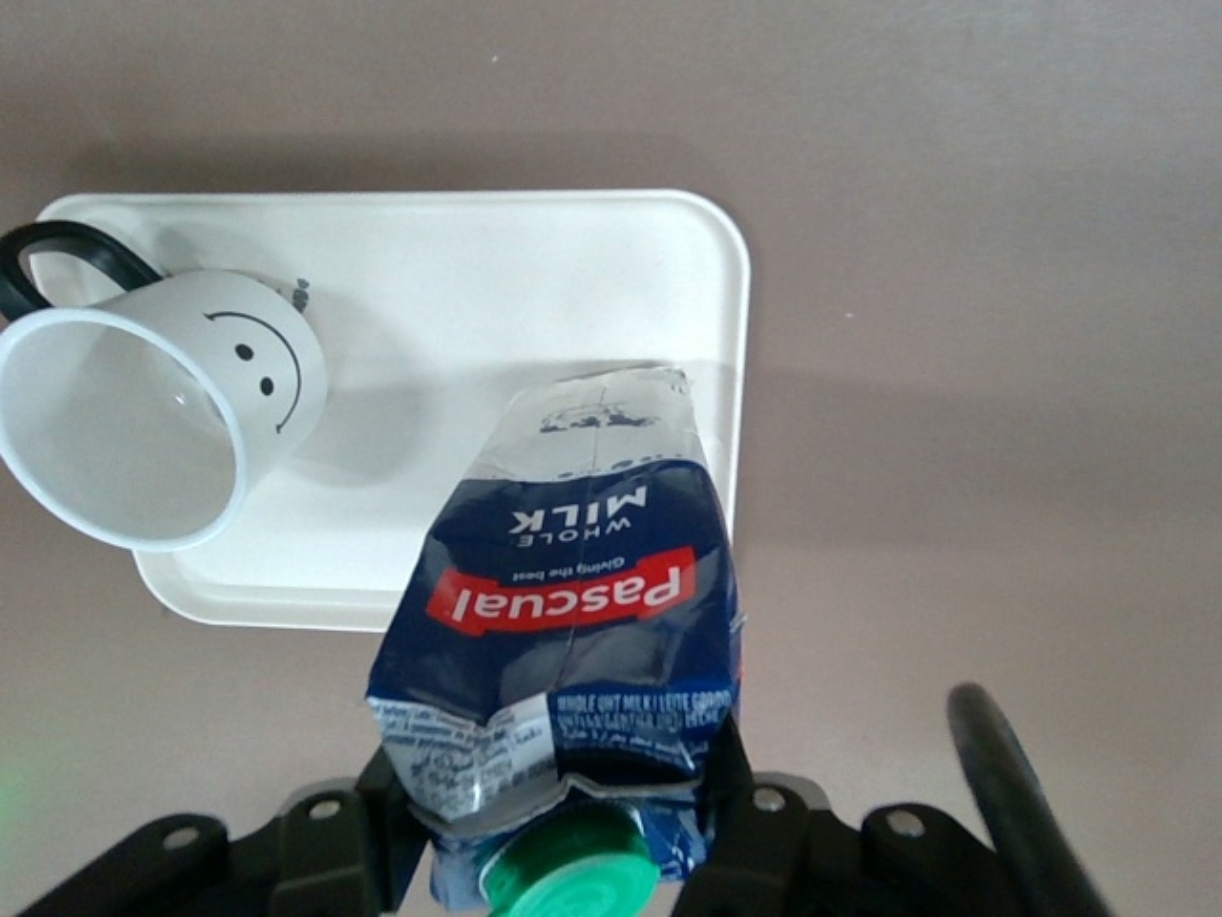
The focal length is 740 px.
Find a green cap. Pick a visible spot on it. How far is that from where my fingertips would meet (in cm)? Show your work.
Where the fingertips would meet: pixel (567, 730), depth ≈ 16.4 cm
Green cap: pixel (583, 864), depth ≈ 11.9 cm
Forward = object depth − fingertip depth = 11.9 − 16.4 = -4.5 cm
Right of the fingertips ≈ 0.6 cm
Down from the fingertips ≈ 0.6 cm
Total distance = √(forward² + right² + down²) = √((-4.5)² + 0.6² + 0.6²) = 4.6 cm
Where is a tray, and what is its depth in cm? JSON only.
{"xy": [451, 300], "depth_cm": 31.6}
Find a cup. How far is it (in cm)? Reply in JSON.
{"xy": [149, 402], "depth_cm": 31.2}
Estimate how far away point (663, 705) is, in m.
0.12
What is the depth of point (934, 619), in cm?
37.8
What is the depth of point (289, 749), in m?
0.45
